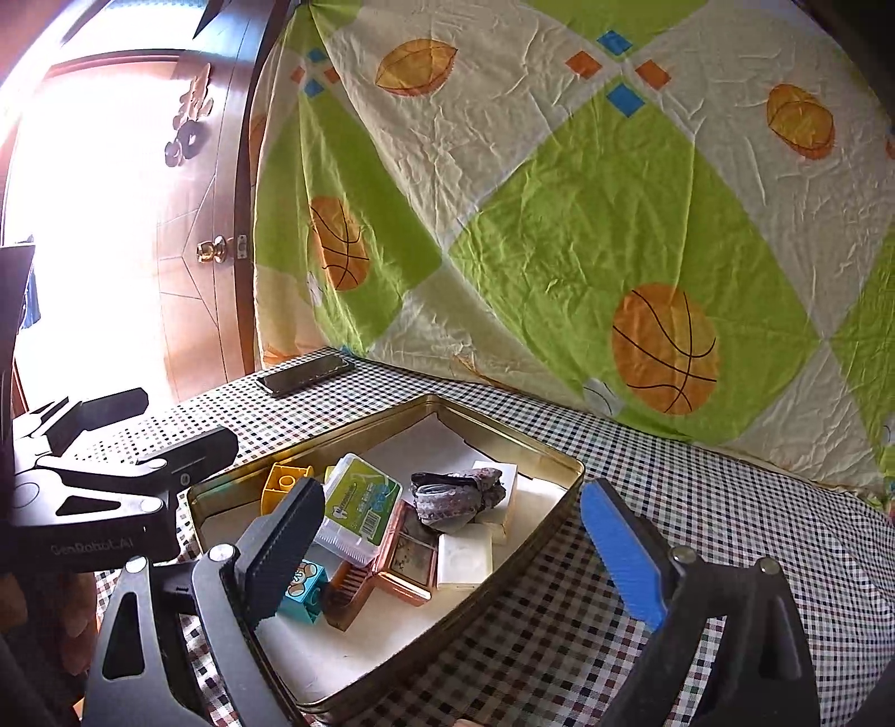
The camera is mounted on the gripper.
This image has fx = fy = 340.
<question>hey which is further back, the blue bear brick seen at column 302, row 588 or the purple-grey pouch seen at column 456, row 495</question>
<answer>The purple-grey pouch</answer>
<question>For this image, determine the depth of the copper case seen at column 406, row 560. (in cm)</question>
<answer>About 20.3 centimeters</answer>
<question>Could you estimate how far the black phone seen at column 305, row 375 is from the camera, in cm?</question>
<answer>About 50.9 centimeters</answer>
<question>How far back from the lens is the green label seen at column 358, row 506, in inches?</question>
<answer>About 8.6 inches</answer>
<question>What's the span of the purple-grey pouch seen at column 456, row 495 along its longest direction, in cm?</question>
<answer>About 6.5 centimeters</answer>
